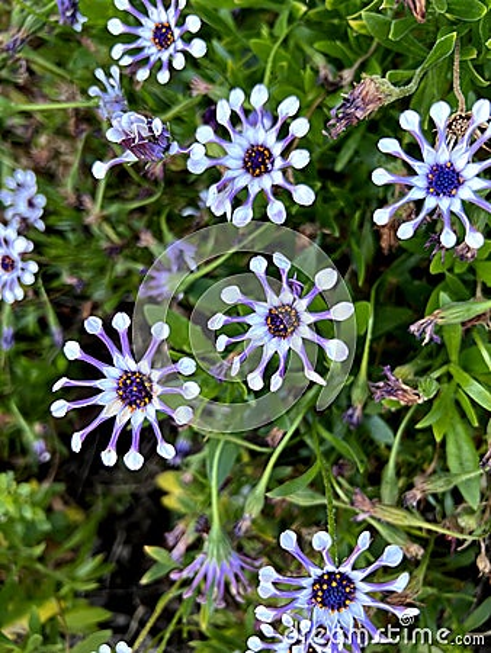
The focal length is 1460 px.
the purple flower center at [333, 591] width (real): 1.6 cm.
the green leaf at [462, 459] width: 1.2 cm.
the white flower with purple center at [331, 589] width: 5.4 cm.
depth of the green leaf at [462, 459]: 58.9 cm.
